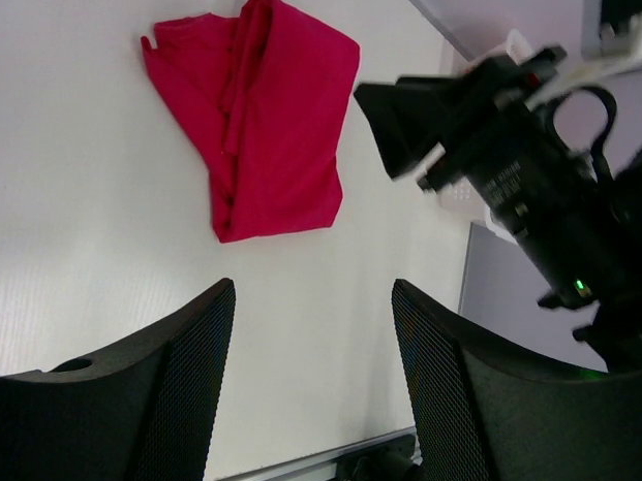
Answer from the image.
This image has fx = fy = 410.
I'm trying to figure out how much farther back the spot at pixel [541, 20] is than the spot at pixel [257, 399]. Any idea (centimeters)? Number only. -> 19.1
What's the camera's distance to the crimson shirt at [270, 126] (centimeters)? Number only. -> 43.8
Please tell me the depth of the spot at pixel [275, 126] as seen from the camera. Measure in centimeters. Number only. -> 44.2
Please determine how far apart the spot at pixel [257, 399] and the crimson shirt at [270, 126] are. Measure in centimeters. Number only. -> 31.8
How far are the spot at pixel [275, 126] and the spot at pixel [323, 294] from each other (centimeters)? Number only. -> 23.0
